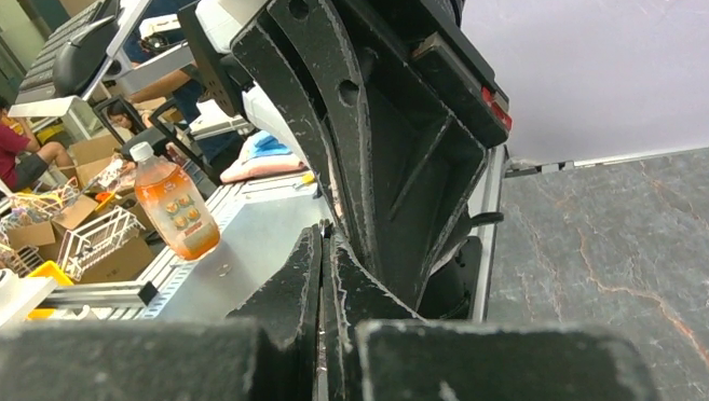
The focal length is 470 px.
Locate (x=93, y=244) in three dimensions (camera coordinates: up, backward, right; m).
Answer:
(-0.232, -2.399, -1.387)

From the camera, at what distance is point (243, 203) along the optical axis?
2.872 ft

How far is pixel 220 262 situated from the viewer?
726mm

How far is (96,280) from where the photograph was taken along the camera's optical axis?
228.9 centimetres

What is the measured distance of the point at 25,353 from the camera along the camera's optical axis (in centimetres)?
3.1

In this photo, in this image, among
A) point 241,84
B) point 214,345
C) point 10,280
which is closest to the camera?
point 214,345

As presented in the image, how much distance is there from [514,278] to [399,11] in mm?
382

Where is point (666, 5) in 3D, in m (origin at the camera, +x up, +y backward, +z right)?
(0.222, -0.539, 0.354)

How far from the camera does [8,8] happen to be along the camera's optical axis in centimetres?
431.5

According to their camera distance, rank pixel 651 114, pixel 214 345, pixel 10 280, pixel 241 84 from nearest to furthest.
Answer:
pixel 214 345
pixel 241 84
pixel 651 114
pixel 10 280

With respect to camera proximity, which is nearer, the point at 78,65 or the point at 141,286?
the point at 78,65

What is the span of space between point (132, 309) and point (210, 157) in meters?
1.006

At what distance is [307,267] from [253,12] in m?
0.119

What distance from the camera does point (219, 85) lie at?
0.480m

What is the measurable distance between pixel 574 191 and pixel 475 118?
0.440 m

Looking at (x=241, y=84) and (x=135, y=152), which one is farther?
(x=135, y=152)

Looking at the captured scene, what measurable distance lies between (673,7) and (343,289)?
620 millimetres

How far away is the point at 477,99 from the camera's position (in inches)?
6.92

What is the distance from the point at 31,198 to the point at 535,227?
10.004ft

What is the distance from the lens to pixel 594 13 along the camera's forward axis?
1.849 feet

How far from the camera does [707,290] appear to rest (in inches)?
15.90

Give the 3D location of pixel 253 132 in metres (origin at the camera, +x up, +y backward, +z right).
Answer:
(0.191, -1.279, -0.283)

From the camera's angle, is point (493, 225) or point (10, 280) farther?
point (10, 280)
